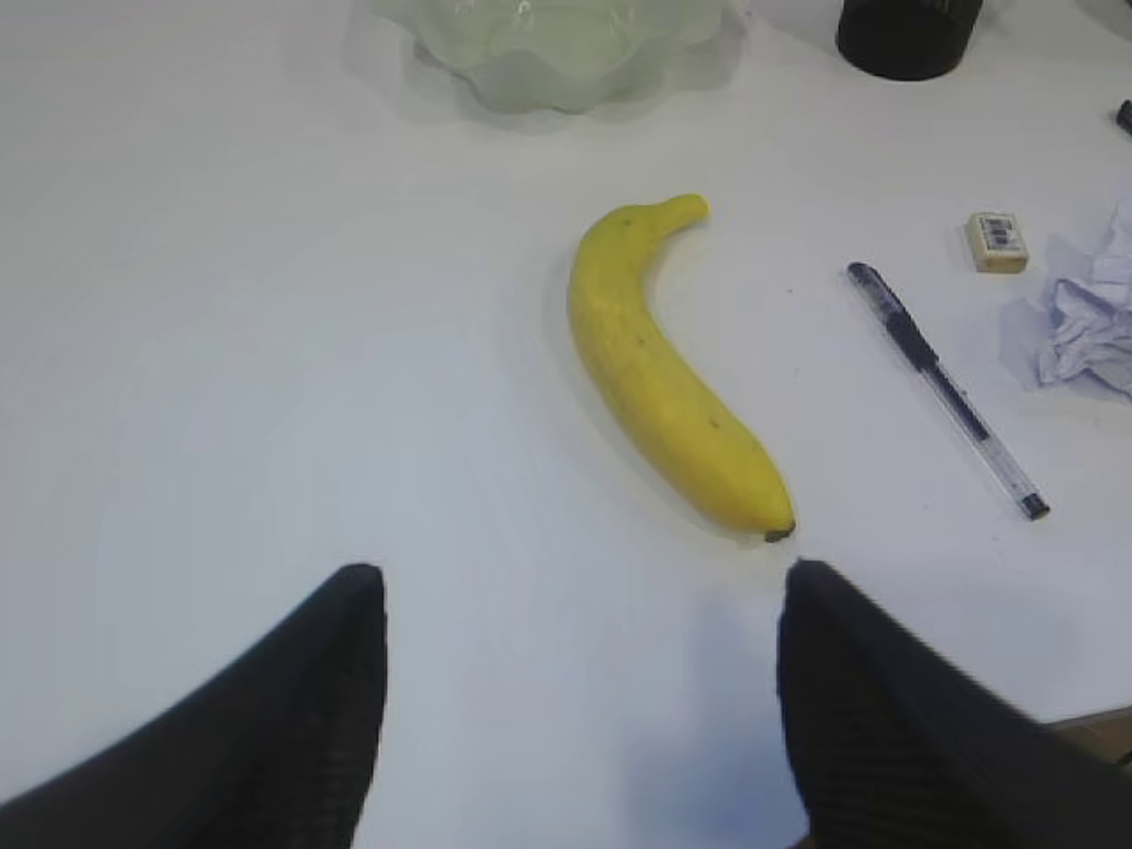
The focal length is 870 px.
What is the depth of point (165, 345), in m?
0.432
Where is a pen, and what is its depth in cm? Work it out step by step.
Location: (881, 299)
Opposite edges: (855, 263), (1039, 517)
Span in the image = sqrt((1039 - 855)^2 + (517 - 263)^2) = 314 px
True span ≈ 14.9 cm
Depth = focal length * true span / span in the image = 870 * 14.9 / 314 = 41.3 cm
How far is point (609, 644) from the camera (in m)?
0.340
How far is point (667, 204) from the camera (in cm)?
45.1
